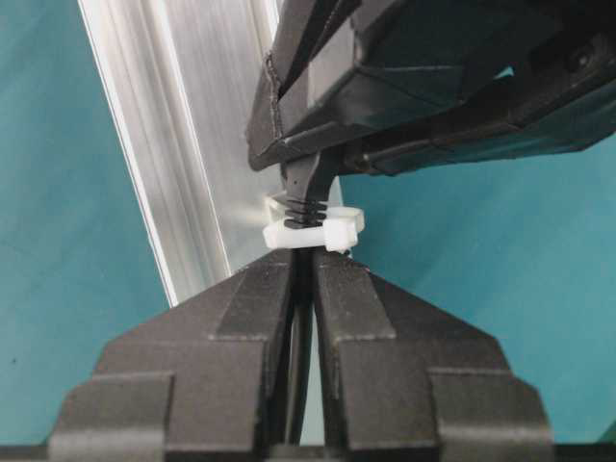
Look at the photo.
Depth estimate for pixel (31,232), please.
Looks like 195 mm.
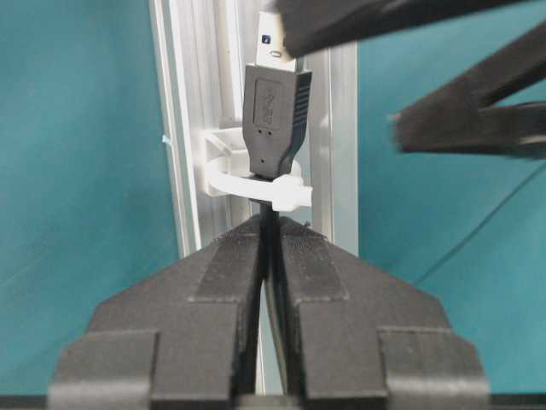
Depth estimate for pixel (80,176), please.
Looks like 186 mm.
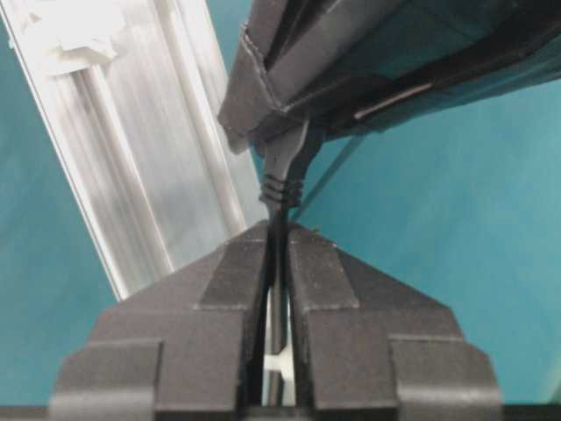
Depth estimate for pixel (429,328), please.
Looks like 81 mm.
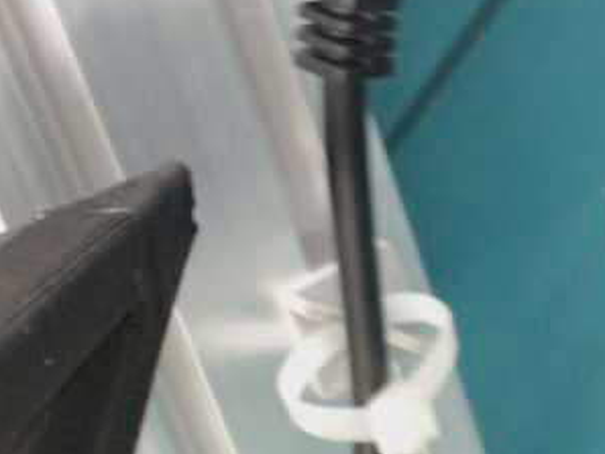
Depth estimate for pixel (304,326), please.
Looks like 215 mm.
